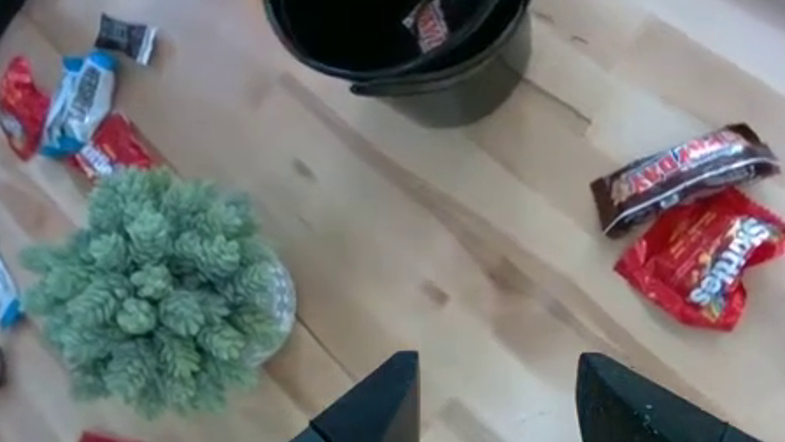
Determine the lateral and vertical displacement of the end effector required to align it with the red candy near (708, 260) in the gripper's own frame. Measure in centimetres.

It's 12.8 centimetres right and 4.2 centimetres down.

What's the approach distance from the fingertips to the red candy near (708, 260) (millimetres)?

Around 206 millimetres to go.

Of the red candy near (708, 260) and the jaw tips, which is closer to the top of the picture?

The red candy near (708, 260) is closer to the top edge than the jaw tips.

